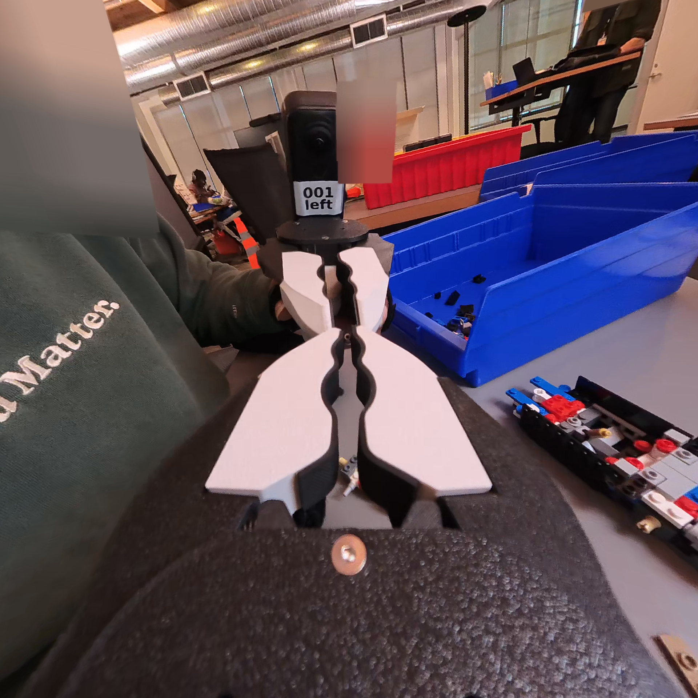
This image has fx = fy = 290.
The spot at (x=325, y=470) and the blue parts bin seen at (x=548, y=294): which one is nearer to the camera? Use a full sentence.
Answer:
Between the spot at (x=325, y=470) and the blue parts bin seen at (x=548, y=294), the one that comes first in depth is the spot at (x=325, y=470).
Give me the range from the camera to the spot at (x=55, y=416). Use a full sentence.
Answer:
The z-distance from the camera to the spot at (x=55, y=416) is 17.0 centimetres.
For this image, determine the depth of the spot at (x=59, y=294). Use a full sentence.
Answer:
The distance from the camera to the spot at (x=59, y=294) is 19.6 centimetres.
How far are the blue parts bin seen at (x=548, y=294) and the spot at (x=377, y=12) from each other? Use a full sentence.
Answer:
A string stretched from the blue parts bin seen at (x=548, y=294) to the spot at (x=377, y=12) would measure 673.8 centimetres.
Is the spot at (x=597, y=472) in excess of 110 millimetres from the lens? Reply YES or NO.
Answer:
YES
